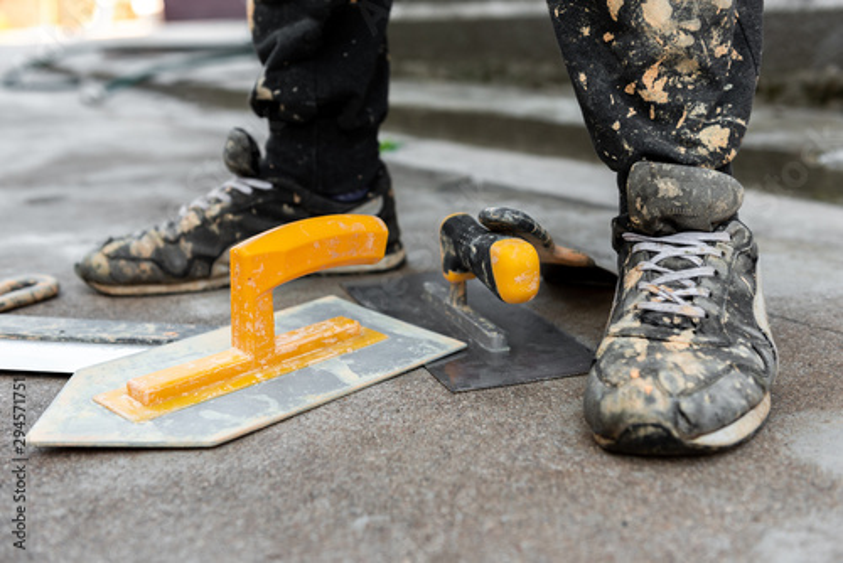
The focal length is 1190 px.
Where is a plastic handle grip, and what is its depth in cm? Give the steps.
Location: (292, 265)
Opposite edges: (231, 314), (373, 216)
Apparent span = √((373 - 231)² + (314 - 216)²) = 173 px
True span ≈ 11.6 cm
Distance from the camera = focal length · true span / apparent span = 1190 · 11.6 / 173 = 79.8 cm
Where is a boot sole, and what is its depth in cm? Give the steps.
Location: (225, 278)
Opposite edges: (90, 285), (403, 262)
Apparent span = √((403 - 90)² + (285 - 262)²) = 314 px
True span ≈ 27.8 cm
Distance from the camera = focal length · true span / apparent span = 1190 · 27.8 / 314 = 105.4 cm
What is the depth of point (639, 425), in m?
0.693
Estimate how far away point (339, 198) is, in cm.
105.0
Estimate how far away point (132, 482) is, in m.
0.692
